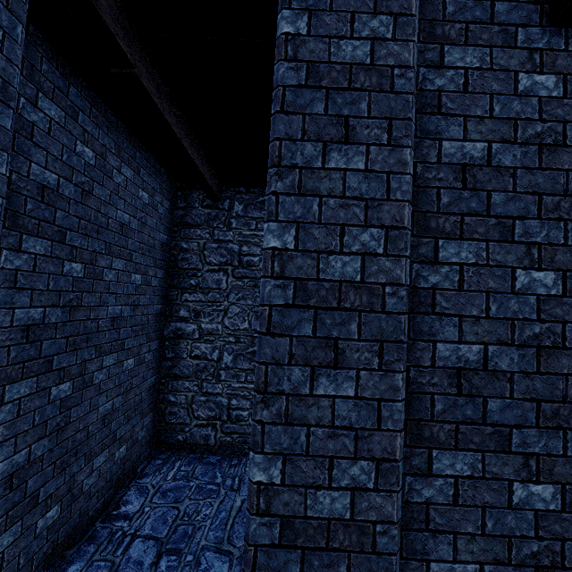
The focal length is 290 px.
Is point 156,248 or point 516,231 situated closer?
point 516,231

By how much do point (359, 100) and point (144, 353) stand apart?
548 cm

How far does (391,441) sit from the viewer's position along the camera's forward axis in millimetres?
1824

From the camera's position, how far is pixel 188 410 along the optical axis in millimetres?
6316

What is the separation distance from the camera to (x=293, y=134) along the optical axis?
194 cm

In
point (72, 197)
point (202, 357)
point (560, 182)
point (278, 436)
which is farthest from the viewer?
point (202, 357)

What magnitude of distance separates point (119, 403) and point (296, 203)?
4.77 metres

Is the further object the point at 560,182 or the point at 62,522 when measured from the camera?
the point at 62,522

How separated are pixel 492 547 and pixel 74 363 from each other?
15.0 ft

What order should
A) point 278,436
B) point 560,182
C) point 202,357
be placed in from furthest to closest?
point 202,357 > point 560,182 > point 278,436

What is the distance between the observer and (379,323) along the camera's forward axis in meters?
1.87

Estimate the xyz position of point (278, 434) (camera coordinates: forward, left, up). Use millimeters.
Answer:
(1827, 49, -951)

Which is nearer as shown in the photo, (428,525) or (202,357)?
(428,525)

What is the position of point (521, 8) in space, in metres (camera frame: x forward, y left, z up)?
(2.20, -1.81, 2.14)

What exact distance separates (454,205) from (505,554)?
247cm

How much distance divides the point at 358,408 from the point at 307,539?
2.84 feet

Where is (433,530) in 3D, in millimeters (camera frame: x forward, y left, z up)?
(1984, -1026, -1696)

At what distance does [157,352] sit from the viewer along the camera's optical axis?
20.1ft

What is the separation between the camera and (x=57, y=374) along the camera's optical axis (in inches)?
135

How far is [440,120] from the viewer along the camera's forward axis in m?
2.15

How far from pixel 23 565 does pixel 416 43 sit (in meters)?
6.15

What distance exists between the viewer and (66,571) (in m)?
3.46

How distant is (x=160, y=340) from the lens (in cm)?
623
